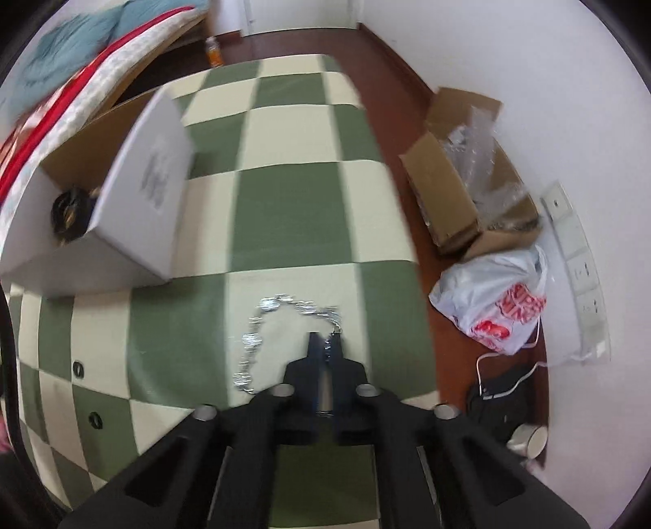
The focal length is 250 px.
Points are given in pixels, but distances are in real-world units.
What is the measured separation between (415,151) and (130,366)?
72.5cm

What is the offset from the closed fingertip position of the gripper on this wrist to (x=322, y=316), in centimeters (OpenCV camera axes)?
(-0.2, -1.5, 0.7)

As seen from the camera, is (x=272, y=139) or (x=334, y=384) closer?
(x=334, y=384)

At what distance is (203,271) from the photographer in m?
0.142

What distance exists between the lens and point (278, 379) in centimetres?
12.4

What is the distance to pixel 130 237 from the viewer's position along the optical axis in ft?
0.317

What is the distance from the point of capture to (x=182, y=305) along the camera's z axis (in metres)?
0.135

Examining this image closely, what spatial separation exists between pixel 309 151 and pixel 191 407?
0.193 meters

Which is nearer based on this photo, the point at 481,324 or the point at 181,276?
the point at 181,276

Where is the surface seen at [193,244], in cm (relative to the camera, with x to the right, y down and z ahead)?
(-8.5, -2.1, 14.8)

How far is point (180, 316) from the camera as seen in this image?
5.21 inches

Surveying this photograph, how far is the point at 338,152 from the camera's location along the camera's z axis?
0.574 ft

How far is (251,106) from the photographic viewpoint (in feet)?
0.643

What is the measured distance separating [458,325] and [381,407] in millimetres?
556

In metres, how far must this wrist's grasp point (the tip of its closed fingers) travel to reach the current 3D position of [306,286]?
0.035

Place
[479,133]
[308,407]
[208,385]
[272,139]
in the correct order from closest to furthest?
[308,407], [208,385], [272,139], [479,133]

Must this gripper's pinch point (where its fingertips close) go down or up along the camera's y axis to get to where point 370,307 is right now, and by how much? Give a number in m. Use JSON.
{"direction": "up", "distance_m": 0.019}

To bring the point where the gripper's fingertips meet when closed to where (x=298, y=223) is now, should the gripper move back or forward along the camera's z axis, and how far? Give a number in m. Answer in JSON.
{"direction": "forward", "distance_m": 0.024}

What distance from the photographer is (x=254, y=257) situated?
0.146 meters

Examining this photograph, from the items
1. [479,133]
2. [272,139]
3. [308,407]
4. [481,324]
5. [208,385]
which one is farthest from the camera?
[479,133]

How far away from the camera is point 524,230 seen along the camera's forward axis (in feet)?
1.424

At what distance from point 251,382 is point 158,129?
0.535ft

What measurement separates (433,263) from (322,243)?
1.875 feet

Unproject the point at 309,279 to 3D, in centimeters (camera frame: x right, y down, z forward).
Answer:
(-0.8, 0.2, 14.2)

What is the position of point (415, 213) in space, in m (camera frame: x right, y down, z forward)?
(0.270, -0.187, 0.688)

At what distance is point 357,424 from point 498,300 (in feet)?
1.705
